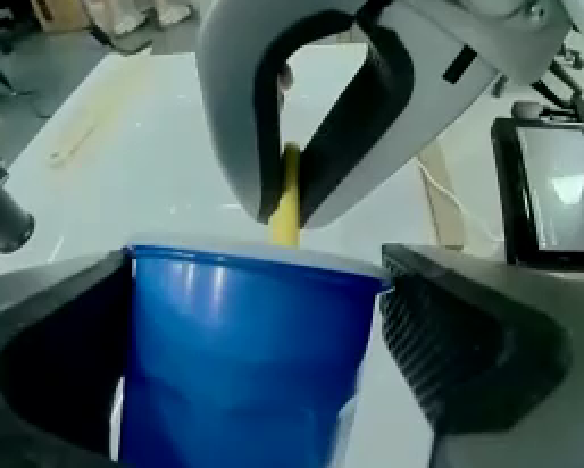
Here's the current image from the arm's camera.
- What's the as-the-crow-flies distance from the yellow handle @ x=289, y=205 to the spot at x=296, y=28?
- Approx. 7.1 centimeters.
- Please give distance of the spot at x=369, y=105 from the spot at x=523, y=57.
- Approx. 6.1 centimeters.
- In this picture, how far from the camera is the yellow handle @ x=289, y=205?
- Approx. 14.3 centimeters.
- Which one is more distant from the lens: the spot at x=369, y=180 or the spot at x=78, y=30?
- The spot at x=78, y=30.
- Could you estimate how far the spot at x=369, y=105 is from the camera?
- Approx. 12.1 centimeters.
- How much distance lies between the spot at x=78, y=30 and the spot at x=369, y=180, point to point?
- Approx. 235.6 centimeters.
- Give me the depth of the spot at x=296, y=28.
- Approx. 9.4 centimeters.
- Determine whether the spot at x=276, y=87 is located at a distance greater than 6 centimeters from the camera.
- Yep.
